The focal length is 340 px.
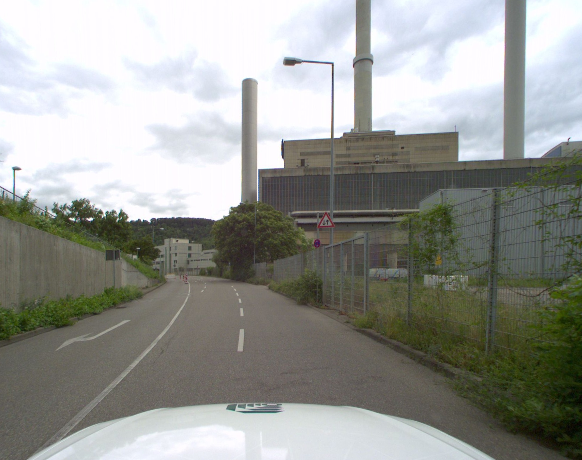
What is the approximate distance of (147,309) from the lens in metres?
14.9

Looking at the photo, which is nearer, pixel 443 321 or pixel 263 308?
pixel 443 321

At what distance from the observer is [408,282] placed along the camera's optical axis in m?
7.76

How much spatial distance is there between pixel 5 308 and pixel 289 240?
1708 inches

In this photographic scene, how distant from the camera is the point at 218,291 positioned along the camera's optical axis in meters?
28.2

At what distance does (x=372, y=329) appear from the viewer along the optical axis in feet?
28.3

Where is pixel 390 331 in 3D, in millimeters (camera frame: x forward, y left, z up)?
(7584, -2134, -2210)

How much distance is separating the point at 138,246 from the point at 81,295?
43.3 metres

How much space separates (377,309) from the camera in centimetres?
948

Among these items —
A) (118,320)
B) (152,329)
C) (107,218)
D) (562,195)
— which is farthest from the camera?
(107,218)

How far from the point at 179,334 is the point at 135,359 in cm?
257

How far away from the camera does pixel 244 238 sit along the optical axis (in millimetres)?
49111

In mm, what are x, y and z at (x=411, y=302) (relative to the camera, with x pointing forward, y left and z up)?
(7615, -2563, -1578)

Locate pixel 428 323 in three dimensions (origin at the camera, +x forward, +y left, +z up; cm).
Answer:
(680, -262, -182)

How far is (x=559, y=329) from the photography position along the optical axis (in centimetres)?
331

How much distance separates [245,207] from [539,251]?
164ft

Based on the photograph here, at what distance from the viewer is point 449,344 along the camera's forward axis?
18.9 feet

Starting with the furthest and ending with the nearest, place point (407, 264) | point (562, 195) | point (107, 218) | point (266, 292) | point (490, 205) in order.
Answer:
point (107, 218) > point (266, 292) > point (407, 264) > point (490, 205) > point (562, 195)

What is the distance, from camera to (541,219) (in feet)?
15.3

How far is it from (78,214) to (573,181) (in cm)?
3363

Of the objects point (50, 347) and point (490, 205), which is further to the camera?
point (50, 347)

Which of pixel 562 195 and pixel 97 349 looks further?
pixel 97 349

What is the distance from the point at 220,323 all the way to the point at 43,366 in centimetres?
546
